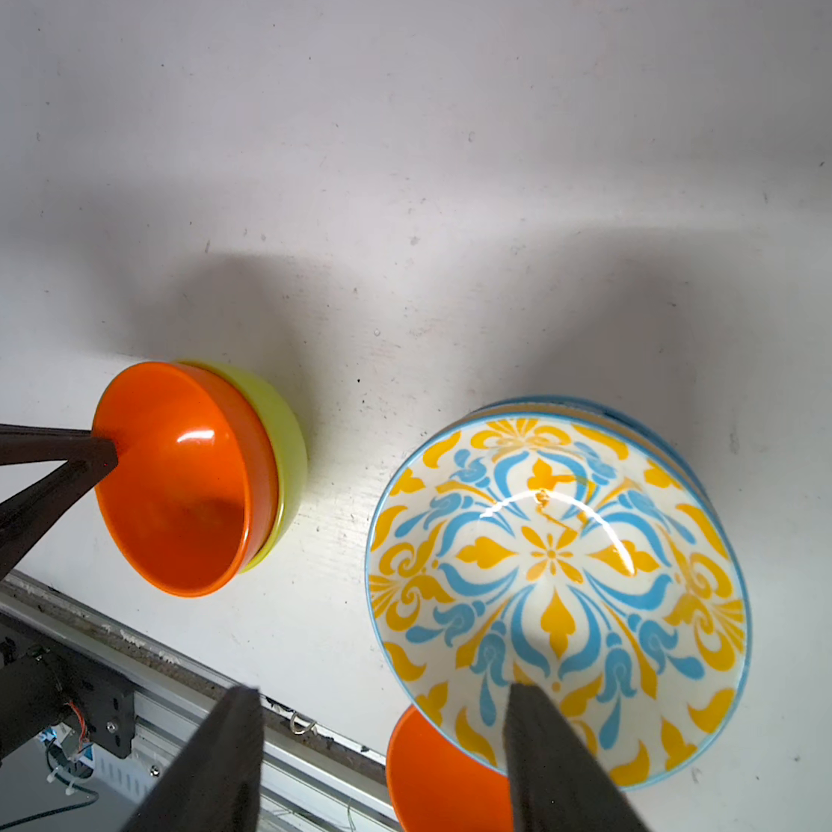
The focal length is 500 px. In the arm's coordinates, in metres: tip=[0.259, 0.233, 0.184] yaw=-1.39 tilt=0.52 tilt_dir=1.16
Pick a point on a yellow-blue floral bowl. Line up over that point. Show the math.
Yellow-blue floral bowl: pixel (555, 572)
Where the gripper would land: (514, 507)
Gap right in the picture ≈ 0.018 m
Gap up in the picture ≈ -0.023 m
Picture right, in the arm's axes = (cos(yaw), sin(yaw)) = (cos(-1.39), sin(-1.39)) = (0.180, -0.984)
Picture up, in the arm's axes = (-sin(yaw), cos(yaw)) = (0.984, 0.180)
Move = gap right * picture right + gap up * picture up = 0.018 * (0.180, -0.984) + (-0.023) * (0.984, 0.180) = (-0.019, -0.022) m
Target = tip + move = (0.259, 0.233) + (-0.019, -0.022) = (0.240, 0.211) m
Distance to move = sqrt((-0.019)^2 + (-0.022)^2) = 0.029 m
Lined up already (within 0.02 m)? 0.029 >= 0.02, so no
